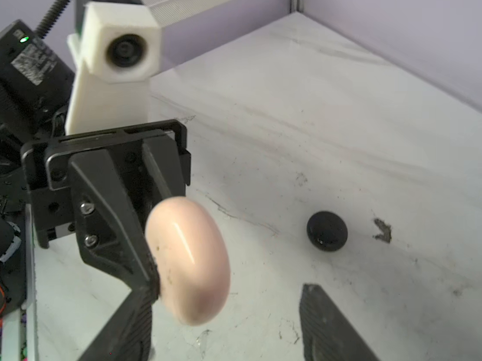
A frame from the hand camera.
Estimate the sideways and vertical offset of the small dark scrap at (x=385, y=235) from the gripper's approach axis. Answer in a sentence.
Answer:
It's 20.4 centimetres to the right and 18.2 centimetres down.
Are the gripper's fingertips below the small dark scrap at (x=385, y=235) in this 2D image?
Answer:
Yes.
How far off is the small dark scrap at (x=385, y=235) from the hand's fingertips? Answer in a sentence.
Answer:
The gap is 35.0 centimetres.
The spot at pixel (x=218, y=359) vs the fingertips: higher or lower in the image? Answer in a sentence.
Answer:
In the image, the spot at pixel (x=218, y=359) appears lower than the fingertips.
